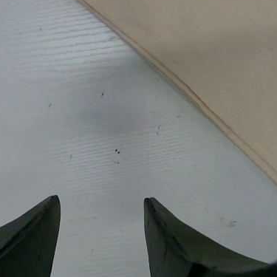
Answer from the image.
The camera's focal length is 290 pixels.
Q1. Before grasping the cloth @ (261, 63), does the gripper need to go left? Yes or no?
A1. no

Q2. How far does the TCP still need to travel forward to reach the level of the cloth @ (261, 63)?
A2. 13.2 cm

